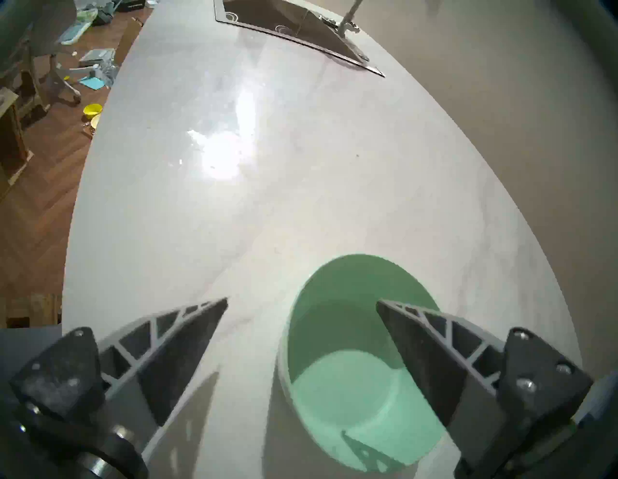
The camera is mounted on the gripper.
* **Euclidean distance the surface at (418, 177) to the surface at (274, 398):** 13.7 in
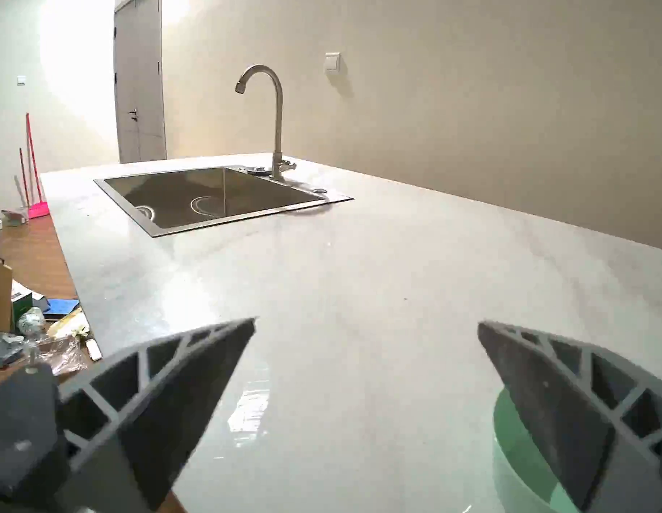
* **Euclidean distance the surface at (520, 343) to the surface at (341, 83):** 59.9 in
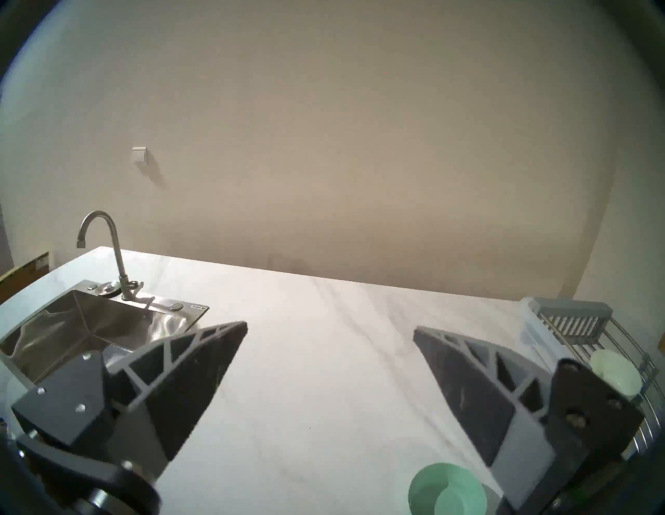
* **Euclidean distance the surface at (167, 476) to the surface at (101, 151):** 58.5 in
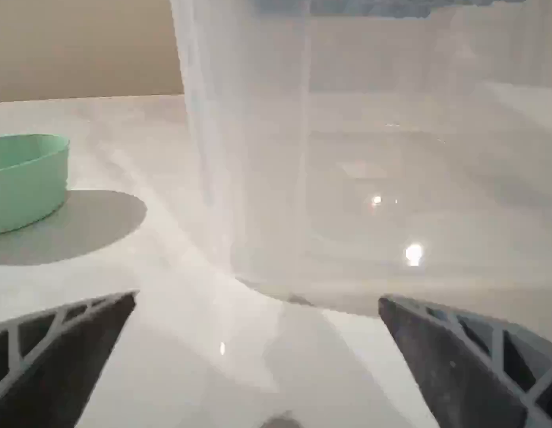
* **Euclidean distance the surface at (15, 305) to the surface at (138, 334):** 2.8 in
